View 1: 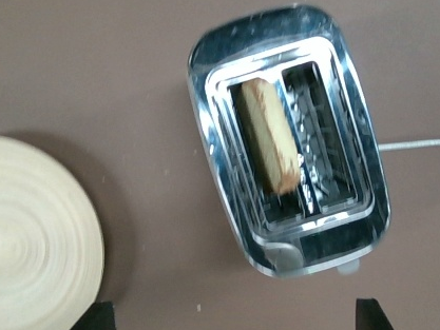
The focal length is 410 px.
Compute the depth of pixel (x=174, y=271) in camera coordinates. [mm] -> Close to 584 millimetres.
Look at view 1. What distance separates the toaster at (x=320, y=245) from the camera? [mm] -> It's roughly 385 millimetres from the lens.
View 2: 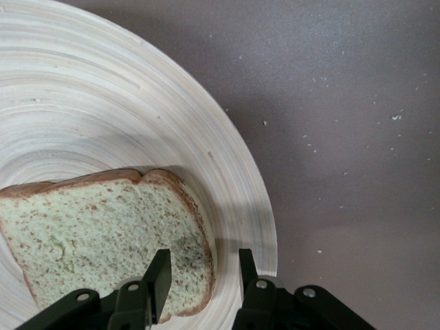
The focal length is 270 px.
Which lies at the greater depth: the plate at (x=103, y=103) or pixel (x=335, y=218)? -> I'd go with pixel (x=335, y=218).
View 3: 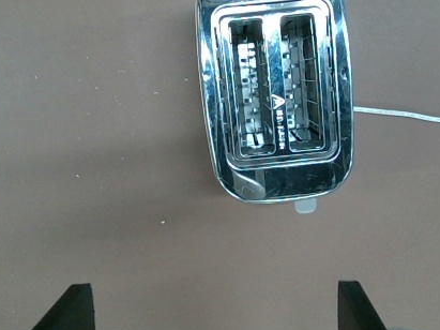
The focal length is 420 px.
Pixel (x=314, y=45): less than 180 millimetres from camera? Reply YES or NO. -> NO
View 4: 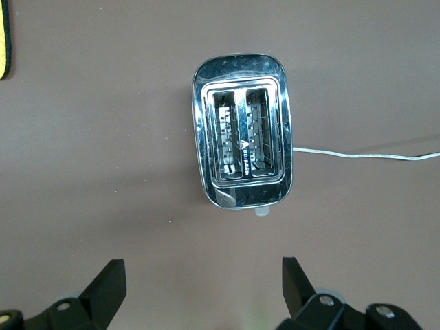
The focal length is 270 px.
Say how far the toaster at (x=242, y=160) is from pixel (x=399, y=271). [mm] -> ~543 millimetres
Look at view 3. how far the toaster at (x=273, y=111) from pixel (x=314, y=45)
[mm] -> I get 79 millimetres.
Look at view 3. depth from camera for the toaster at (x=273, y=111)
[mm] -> 432 millimetres.
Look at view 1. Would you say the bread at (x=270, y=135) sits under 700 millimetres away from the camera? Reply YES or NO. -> YES
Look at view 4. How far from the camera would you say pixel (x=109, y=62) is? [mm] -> That's 578 millimetres.
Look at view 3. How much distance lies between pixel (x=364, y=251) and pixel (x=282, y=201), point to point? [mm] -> They're about 267 millimetres apart.
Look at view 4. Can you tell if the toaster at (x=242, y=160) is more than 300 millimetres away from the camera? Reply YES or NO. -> YES
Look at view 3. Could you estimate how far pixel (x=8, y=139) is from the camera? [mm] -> It's roughly 631 millimetres from the lens.
